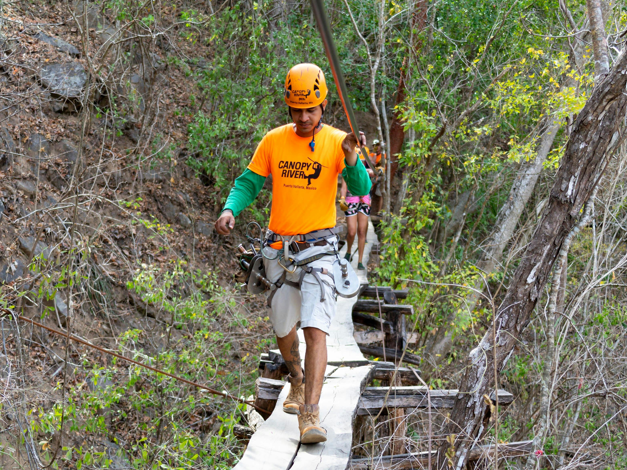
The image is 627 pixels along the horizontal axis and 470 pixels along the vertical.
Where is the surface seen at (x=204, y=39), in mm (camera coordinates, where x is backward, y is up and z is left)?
(-12184, 3742, 2085)

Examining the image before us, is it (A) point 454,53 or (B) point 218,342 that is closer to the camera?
(B) point 218,342

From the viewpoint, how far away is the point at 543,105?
10.8m

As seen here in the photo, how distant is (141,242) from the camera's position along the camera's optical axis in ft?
31.0

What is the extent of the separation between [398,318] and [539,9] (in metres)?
7.29

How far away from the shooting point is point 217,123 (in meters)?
10.7

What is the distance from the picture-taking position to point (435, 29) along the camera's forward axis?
11.9 m

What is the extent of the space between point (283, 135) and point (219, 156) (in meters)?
7.08

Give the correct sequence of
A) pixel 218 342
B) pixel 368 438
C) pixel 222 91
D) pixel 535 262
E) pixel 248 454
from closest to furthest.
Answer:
pixel 248 454
pixel 535 262
pixel 368 438
pixel 218 342
pixel 222 91

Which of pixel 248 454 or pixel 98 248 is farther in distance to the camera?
pixel 98 248

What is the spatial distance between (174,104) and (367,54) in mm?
3662

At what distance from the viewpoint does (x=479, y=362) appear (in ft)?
15.5

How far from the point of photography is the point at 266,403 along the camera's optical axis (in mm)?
5163

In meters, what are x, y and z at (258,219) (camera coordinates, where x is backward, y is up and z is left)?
(-11.10, 0.27, 0.94)

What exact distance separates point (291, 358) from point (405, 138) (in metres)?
10.0

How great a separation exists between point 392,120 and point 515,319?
30.0 ft

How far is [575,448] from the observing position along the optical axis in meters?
7.80

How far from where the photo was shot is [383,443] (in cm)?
556

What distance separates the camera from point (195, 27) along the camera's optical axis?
11232mm

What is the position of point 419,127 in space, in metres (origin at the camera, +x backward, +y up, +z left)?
(-10.47, 1.73, -1.69)

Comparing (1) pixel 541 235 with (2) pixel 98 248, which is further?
(2) pixel 98 248

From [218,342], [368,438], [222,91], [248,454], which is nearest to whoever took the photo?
[248,454]

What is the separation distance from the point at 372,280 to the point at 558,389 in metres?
3.08
